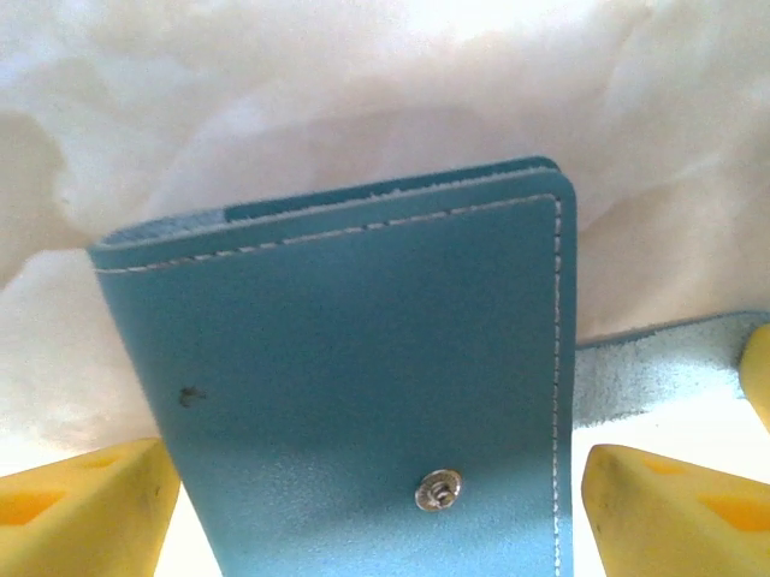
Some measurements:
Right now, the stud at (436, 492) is 16 millimeters from the gripper tips.
